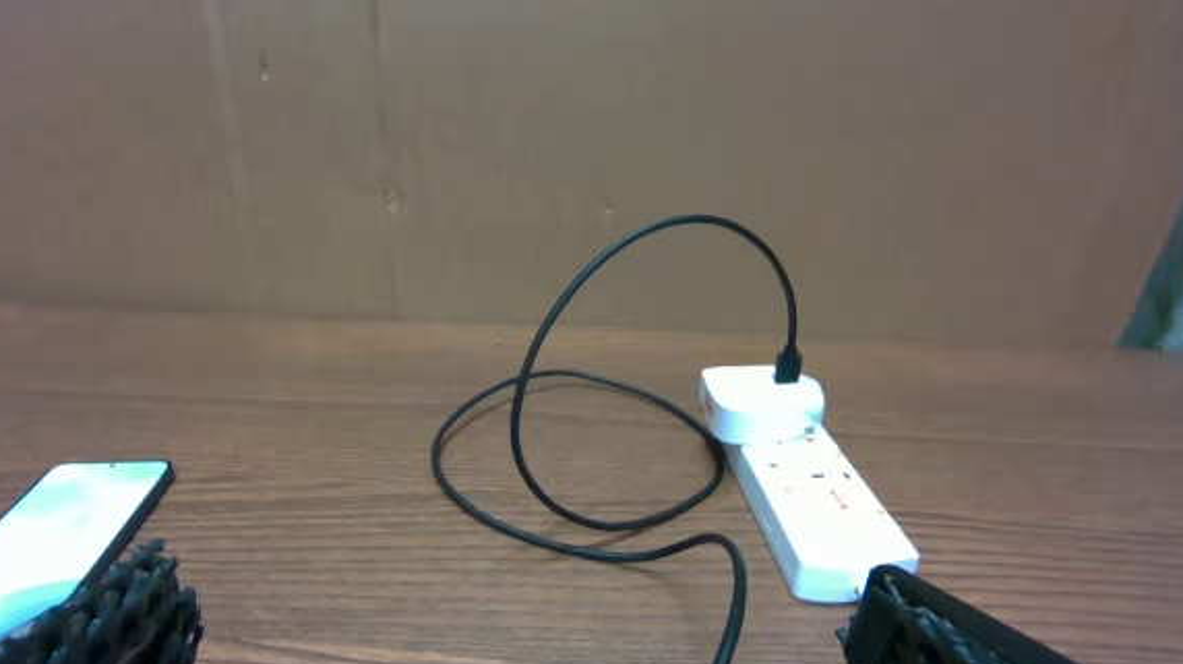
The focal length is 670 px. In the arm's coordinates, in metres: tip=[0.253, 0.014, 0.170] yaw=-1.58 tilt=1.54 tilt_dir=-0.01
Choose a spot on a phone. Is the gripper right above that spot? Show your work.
Phone: pixel (69, 526)
Where the gripper would land: below the image
Error right in the image ~ -0.253 m
Error up in the image ~ 0.212 m
Image right, in the arm's axes = (cos(yaw), sin(yaw)) = (cos(-1.58), sin(-1.58)) = (-0.009, -1.000)
Image up, in the arm's axes = (-sin(yaw), cos(yaw)) = (1.000, -0.009)
Move = error right * image right + error up * image up = -0.253 * (-0.009, -1.000) + 0.212 * (1.000, -0.009) = (0.214, 0.251) m
Goal = tip + move = (0.253, 0.014) + (0.214, 0.251) = (0.467, 0.265) m
Length of the move = sqrt(0.214**2 + 0.251**2) = 0.330 m
Lined up (within 0.02 m)? 0.330 >= 0.02, so no
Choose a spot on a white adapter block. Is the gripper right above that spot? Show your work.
White adapter block: pixel (757, 408)
Where the gripper would land: below the image
Error right in the image ~ 0.133 m
Error up in the image ~ 0.271 m
Image right, in the arm's axes = (cos(yaw), sin(yaw)) = (cos(-1.58), sin(-1.58)) = (-0.009, -1.000)
Image up, in the arm's axes = (-sin(yaw), cos(yaw)) = (1.000, -0.009)
Move = error right * image right + error up * image up = 0.133 * (-0.009, -1.000) + 0.271 * (1.000, -0.009) = (0.270, -0.135) m
Goal = tip + move = (0.253, 0.014) + (0.270, -0.135) = (0.523, -0.121) m
Length of the move = sqrt(0.270**2 + (-0.135)**2) = 0.302 m
Lined up (within 0.02 m)? 0.302 >= 0.02, so no
